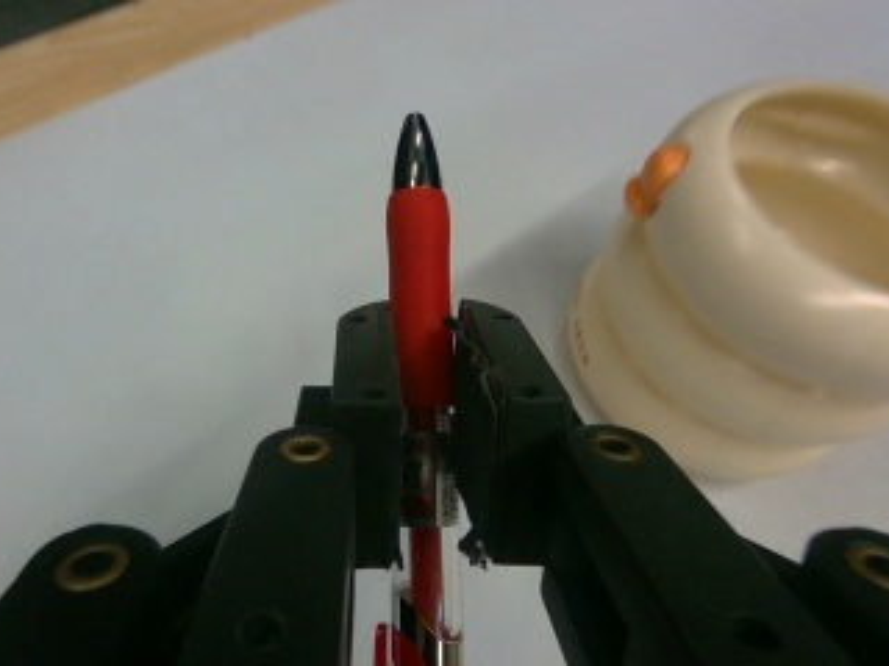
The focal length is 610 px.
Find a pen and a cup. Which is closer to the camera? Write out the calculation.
Pen: pixel (426, 622), depth ≈ 8.3 cm
Cup: pixel (762, 326), depth ≈ 15.0 cm
Depths: 8.3 < 15.0
Answer: pen
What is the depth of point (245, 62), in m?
0.321
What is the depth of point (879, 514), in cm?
21.3
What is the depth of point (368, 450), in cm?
7.4
